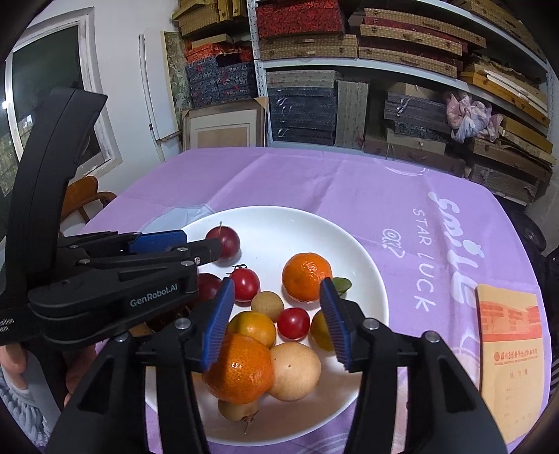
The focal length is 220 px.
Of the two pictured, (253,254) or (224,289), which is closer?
(224,289)

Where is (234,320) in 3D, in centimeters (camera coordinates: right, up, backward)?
(-3.3, -7.1, -15.6)

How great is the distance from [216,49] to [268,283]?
162.5 cm

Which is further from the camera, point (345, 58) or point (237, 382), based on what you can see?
point (345, 58)

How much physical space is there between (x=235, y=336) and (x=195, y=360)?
62 millimetres

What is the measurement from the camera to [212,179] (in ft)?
1.462

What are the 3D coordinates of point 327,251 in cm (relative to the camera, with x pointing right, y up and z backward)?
(5.5, -2.4, -23.1)

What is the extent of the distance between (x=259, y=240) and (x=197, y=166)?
36.8cm

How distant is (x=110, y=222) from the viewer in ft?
1.215

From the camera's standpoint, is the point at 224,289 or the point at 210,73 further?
the point at 210,73

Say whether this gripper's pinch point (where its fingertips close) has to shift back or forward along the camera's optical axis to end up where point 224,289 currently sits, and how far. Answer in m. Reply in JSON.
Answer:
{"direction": "back", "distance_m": 0.019}

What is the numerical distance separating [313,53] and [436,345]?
1214mm

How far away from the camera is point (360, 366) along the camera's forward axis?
6.0 cm

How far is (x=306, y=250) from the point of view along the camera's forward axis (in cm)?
24.6

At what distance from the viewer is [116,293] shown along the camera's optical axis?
0.062 meters

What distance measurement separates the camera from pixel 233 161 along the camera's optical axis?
1.683 ft

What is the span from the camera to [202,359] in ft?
0.202

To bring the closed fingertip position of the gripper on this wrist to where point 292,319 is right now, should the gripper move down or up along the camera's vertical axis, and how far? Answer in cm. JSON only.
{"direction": "down", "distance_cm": 3.5}

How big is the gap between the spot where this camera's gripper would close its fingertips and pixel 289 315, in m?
0.049

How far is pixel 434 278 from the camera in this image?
0.203 meters

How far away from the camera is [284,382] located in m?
0.118

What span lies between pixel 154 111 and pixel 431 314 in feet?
5.304

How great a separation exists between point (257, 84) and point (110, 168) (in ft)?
3.370

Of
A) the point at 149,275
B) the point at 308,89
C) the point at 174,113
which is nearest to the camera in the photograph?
the point at 149,275

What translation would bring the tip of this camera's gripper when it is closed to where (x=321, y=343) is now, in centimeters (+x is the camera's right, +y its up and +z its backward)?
(3.3, -5.0, -1.5)

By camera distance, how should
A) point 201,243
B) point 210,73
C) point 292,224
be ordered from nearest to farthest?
1. point 201,243
2. point 292,224
3. point 210,73

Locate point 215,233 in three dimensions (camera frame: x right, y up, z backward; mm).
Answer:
(-65, -4, -221)
